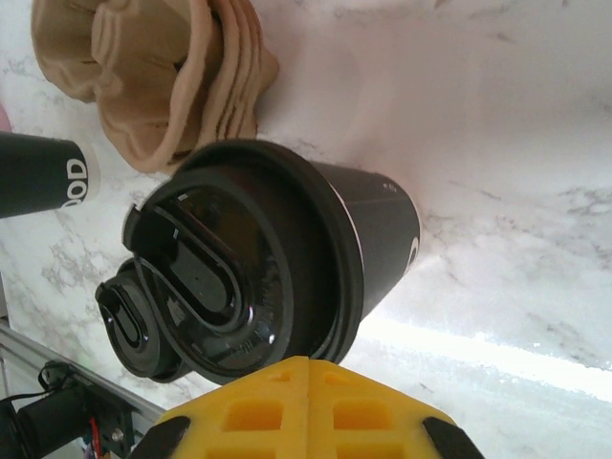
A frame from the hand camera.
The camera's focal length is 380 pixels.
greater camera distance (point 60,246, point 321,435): point 60,246
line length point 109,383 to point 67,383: 8.8 centimeters
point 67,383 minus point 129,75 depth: 24.9 centimeters
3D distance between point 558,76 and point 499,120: 2.7 centimeters
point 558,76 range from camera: 15.7 centimeters
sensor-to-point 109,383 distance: 44.0 centimeters
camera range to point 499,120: 17.2 centimeters
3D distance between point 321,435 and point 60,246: 50.0 centimeters
